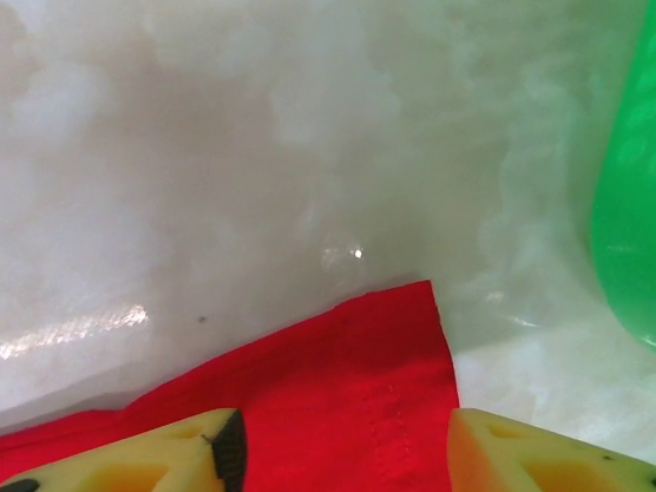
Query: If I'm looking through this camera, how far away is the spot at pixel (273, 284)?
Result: 10.3 cm
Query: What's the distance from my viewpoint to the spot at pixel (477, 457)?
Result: 7.4 cm
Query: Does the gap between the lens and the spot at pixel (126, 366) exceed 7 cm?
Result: yep
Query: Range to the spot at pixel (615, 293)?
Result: 10.9 cm
